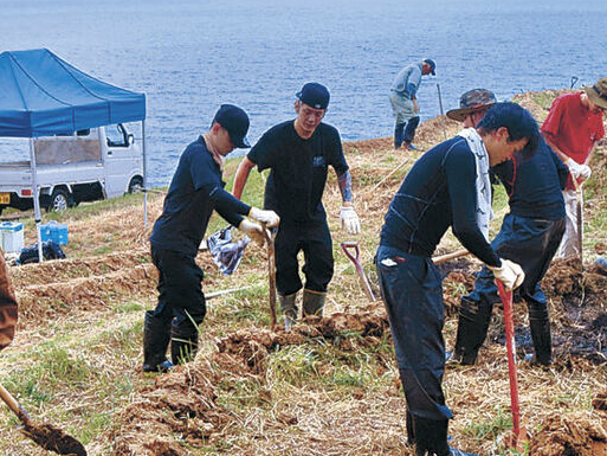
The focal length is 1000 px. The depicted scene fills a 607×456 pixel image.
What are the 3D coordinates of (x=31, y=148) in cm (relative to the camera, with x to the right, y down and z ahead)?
(-401, -116, 1500)

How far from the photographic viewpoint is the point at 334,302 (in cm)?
892

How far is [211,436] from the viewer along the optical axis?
19.0ft

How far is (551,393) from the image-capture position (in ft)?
20.5

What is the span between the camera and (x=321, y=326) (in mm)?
7297

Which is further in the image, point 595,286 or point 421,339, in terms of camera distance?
point 595,286

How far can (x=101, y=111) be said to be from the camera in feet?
49.0

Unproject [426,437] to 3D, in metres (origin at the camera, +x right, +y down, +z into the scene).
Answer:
(0.64, 1.09, 5.18)

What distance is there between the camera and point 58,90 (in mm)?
14612

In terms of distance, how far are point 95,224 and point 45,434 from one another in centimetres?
1168

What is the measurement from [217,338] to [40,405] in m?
1.79

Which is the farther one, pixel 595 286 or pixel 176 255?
pixel 595 286

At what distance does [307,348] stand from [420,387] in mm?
2021

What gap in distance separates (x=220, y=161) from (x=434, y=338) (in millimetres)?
2459

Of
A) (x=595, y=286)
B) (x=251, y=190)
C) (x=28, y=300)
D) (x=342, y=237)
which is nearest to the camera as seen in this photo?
(x=595, y=286)

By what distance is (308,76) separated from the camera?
71.6m

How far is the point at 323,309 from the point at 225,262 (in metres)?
1.19

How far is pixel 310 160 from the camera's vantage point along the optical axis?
7.45 meters

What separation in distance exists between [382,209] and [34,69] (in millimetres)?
5473

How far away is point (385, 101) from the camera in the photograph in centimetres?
5496

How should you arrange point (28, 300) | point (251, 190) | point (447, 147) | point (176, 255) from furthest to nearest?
point (251, 190), point (28, 300), point (176, 255), point (447, 147)

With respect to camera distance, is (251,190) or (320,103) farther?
(251,190)

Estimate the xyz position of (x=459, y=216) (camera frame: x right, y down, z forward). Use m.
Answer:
(0.76, -0.06, 4.88)
